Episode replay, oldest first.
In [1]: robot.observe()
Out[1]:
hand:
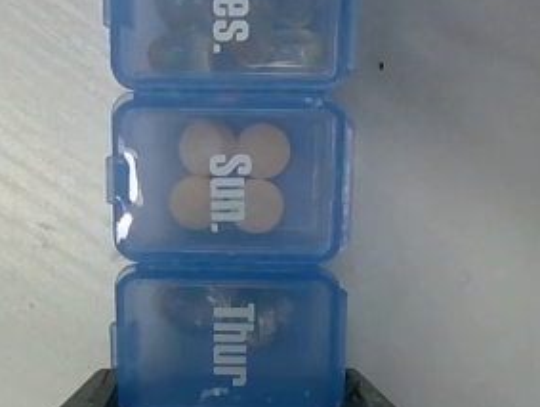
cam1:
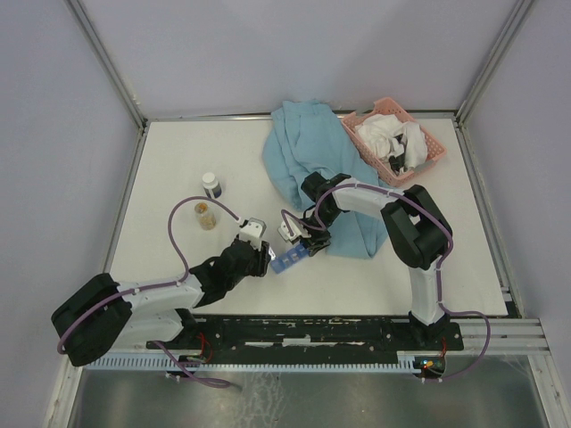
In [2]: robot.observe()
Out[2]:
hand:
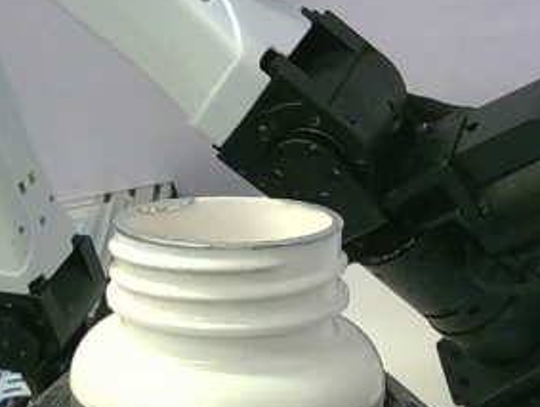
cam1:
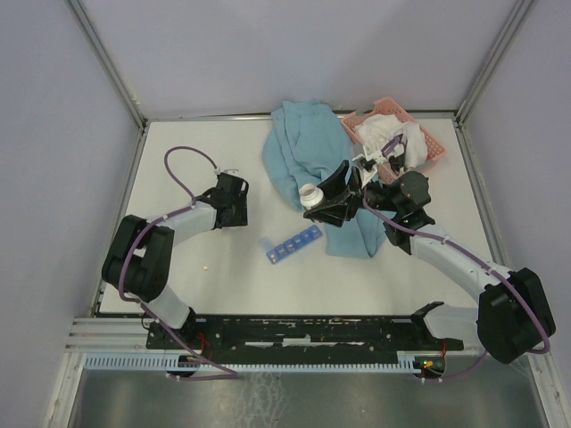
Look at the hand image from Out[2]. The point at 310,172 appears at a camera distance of 32.2 cm.
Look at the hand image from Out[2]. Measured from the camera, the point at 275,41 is 32.1 cm away.
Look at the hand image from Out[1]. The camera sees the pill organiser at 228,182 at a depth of 12.2 cm.
